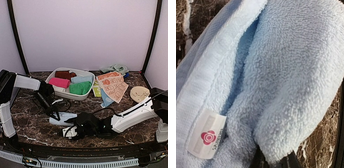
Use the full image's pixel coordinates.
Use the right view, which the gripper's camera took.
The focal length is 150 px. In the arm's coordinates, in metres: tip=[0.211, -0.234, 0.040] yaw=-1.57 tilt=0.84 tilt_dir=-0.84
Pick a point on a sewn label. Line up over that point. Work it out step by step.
Sewn label: at (207, 134)
Going straight down, the gripper lands at: (250, 138)
Offset right in the picture ≈ -0.042 m
Offset up in the picture ≈ 0.016 m
Picture right, in the arm's axes = (cos(yaw), sin(yaw)) = (cos(-1.57), sin(-1.57)) = (0.001, -1.000)
Picture up, in the arm's axes = (-sin(yaw), cos(yaw)) = (1.000, 0.001)
Move = offset right × picture right + offset up × picture up = -0.042 × (0.001, -1.000) + 0.016 × (1.000, 0.001) = (0.016, 0.042) m
New position = tip + move = (0.211, -0.234) + (0.016, 0.042) = (0.227, -0.192) m
Distance to move = √(0.016² + 0.042²) = 0.045 m
Lined up before the move (within 0.02 m)? 0.045 ≥ 0.02, so no
